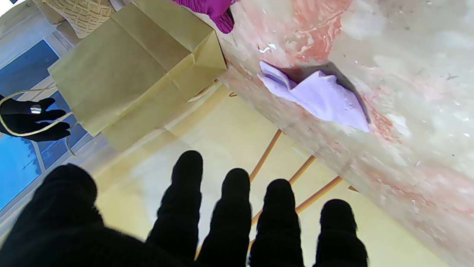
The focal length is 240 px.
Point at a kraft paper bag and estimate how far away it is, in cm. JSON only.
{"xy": [147, 61], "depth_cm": 41.5}
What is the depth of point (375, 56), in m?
0.184
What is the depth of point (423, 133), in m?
0.202
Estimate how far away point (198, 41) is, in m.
0.397
